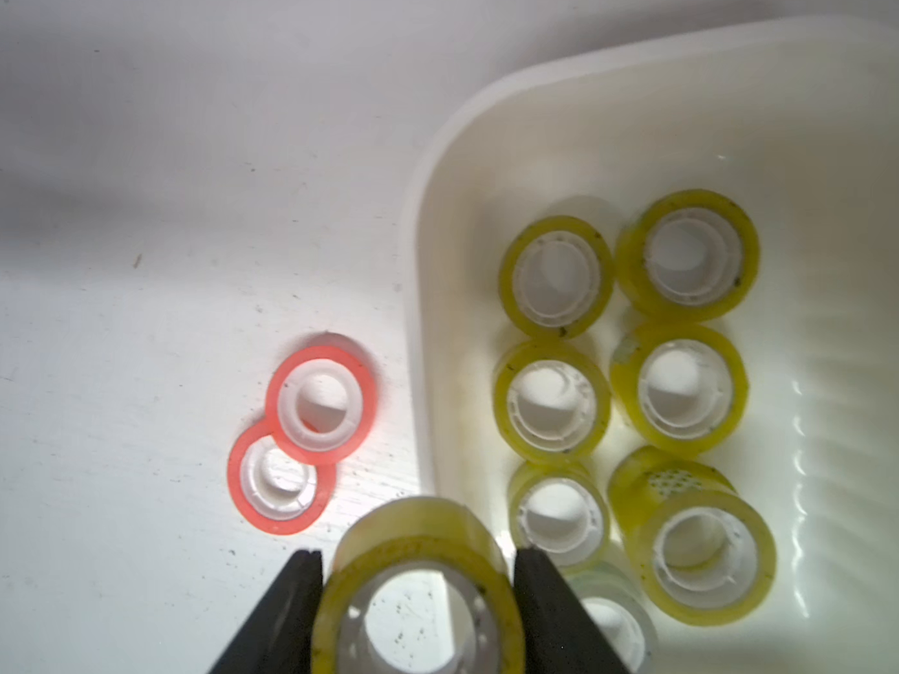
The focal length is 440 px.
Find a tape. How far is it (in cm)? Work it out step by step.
Location: (419, 532)
Edges: (320, 605), (516, 605)
Size in pixels = 516 − 320 = 196 px
Real size ≈ 3.3 cm
Depth = focal length × real size ÷ size in pixels = 440 × 3.3 ÷ 196 = 7.4 cm
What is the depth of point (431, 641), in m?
0.215
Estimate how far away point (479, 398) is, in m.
0.204
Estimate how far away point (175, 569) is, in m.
0.230
